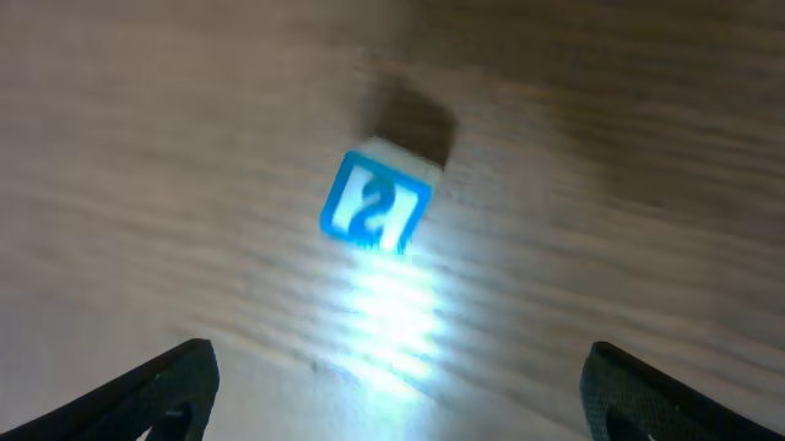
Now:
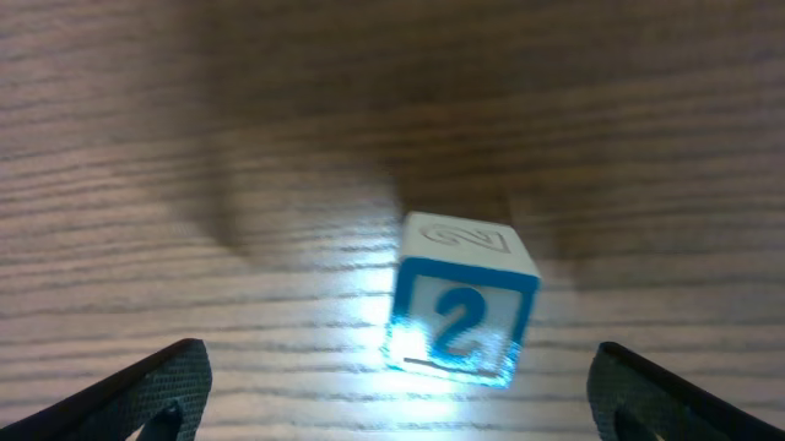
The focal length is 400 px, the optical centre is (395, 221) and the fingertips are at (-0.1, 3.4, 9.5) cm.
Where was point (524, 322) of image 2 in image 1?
[418, 218]
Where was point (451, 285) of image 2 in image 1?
[374, 177]
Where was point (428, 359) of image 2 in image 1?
[349, 229]
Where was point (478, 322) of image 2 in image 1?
[387, 209]
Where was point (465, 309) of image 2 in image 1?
[380, 197]
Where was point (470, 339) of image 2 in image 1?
[378, 220]
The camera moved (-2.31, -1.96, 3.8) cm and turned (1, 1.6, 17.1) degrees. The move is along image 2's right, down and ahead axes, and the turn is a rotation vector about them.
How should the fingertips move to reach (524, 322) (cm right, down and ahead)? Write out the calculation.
In image 1: (418, 218)
Lens distortion: small
Corrected for the turn = (418, 218) rotated by (-1, -1.6, -17.1) degrees = (406, 220)
Parallax in x = 406 − 524 = -118 px
Pixels from centre = 406 − 395 = 11 px
Depth = (focal length × move right − pixels from centre × move ahead) ÷ parallax = (400 × (-2.31) − 11 × 3.8) ÷ (-118) = (-924 − 41.8) ÷ (-118) = -965.8 ÷ (-118) = 8.2 cm
Right of the camera = (x − centre x) × depth ÷ focal length = (524 − 395) × 8.2 ÷ 400 = 2.6 cm
Down from the camera = (y − centre y) × depth ÷ focal length = (322 − 221) × 8.2 ÷ 400 = 2.1 cm
Offset = (right, down, depth) − fingertips = (2.6, 2.1, 8.2) − (-0.1, 3.4, 9.5) = (2.7, -1.3, -1.3) cm
Between the fingers? maybe
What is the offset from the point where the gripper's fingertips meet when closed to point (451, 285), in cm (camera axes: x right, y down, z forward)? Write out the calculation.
In image 1: (374, 177)
Lens distortion: small
Corrected for the turn = (374, 177) rotated by (-1, -1.6, -17.1) degrees = (352, 194)
Parallax in x = 352 − 451 = -99 px
Pixels from centre = 352 − 395 = -43 px
Depth = (focal length × move right − pixels from centre × move ahead) ÷ parallax = (400 × (-2.31) − (-43) × 3.8) ÷ (-99) = (-924 − (-163.4)) ÷ (-99) = -760.6 ÷ (-99) = 7.7 cm
Right of the camera = (x − centre x) × depth ÷ focal length = (451 − 395) × 7.7 ÷ 400 = 1.1 cm
Down from the camera = (y − centre y) × depth ÷ focal length = (285 − 221) × 7.7 ÷ 400 = 1.2 cm
Offset = (right, down, depth) − fingertips = (1.1, 1.2, 7.7) − (-0.1, 3.4, 9.5) = (1.2, -2.2, -1.8) cm
Between the fingers? no
